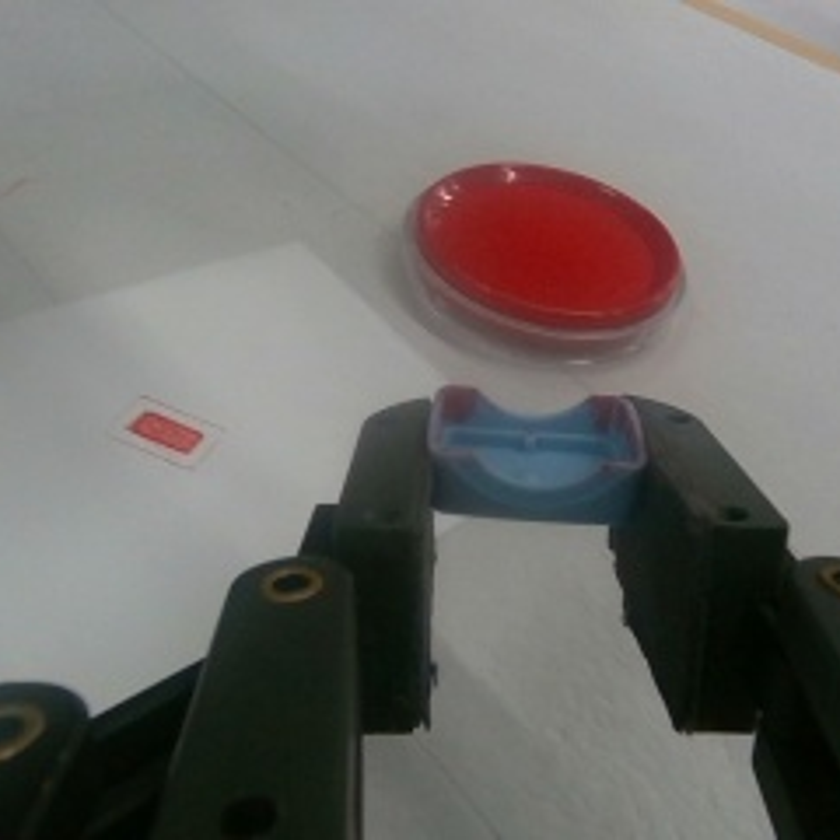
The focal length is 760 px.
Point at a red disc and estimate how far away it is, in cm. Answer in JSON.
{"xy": [537, 239], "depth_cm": 21.0}
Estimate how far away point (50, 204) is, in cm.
21.0
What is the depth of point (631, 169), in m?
0.280
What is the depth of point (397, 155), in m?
0.259
